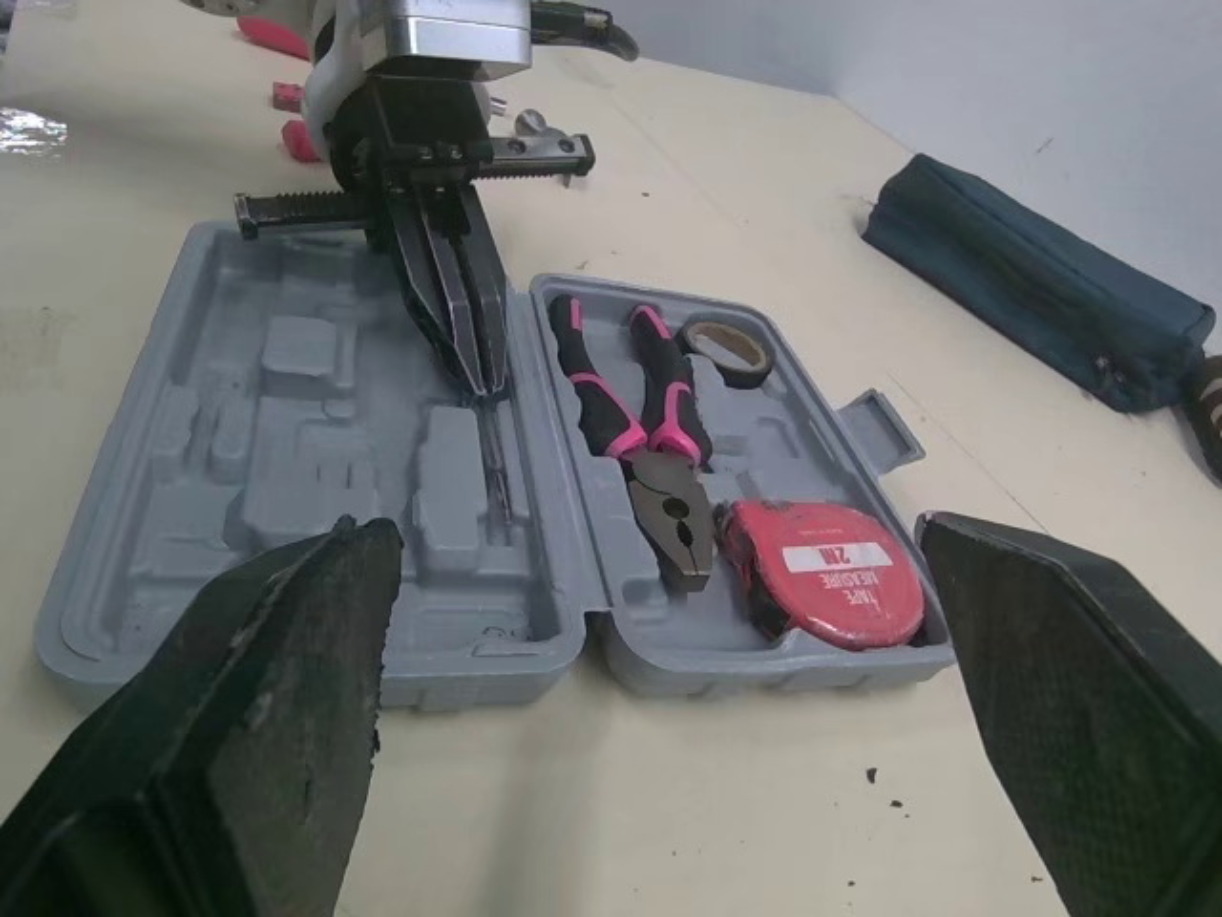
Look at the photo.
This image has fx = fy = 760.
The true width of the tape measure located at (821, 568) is 5.9 cm.
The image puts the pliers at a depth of 26.6 cm.
